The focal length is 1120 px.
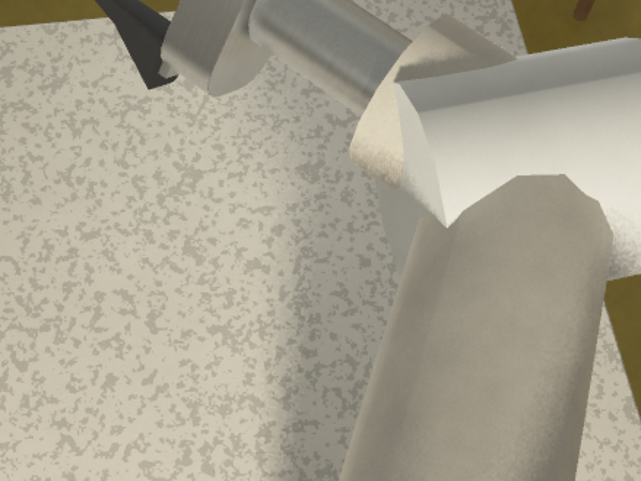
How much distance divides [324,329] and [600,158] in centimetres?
42.6

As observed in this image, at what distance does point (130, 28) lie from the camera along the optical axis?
559mm

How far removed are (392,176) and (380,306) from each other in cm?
37.8

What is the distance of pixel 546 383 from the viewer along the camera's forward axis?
1.288 feet

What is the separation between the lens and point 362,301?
0.863 m

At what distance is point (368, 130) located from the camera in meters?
0.485

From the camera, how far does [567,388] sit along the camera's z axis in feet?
1.305

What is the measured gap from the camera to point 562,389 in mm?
396

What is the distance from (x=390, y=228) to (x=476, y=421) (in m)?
0.168

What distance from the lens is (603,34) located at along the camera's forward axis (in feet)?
7.038

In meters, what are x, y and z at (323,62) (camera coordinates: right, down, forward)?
(0.001, -0.081, 0.506)

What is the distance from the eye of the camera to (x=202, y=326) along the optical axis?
33.21 inches

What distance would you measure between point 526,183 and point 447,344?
8.3 centimetres

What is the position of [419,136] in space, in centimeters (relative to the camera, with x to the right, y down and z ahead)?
(4.0, -4.2, 45.2)

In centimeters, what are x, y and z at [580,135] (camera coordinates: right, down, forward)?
(10.4, -4.2, 45.0)

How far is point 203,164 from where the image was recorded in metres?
0.907
